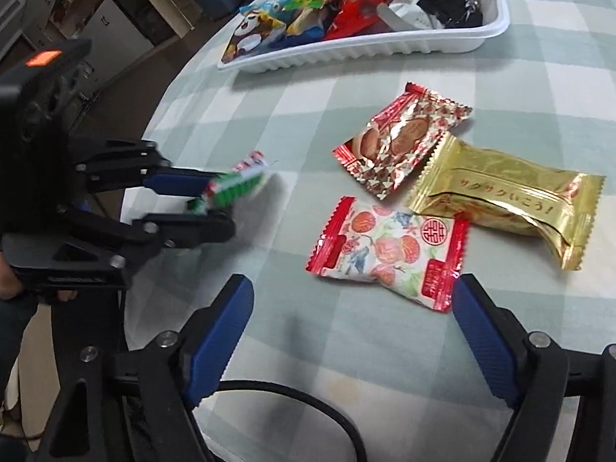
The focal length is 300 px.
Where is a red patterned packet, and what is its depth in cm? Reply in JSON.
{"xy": [367, 243], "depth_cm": 13.8}
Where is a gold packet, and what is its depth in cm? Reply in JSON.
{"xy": [497, 189], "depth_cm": 12.2}
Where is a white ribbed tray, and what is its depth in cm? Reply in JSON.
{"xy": [466, 39], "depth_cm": 16.8}
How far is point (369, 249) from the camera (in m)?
0.136
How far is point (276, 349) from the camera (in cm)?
13.8
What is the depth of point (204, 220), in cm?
15.2
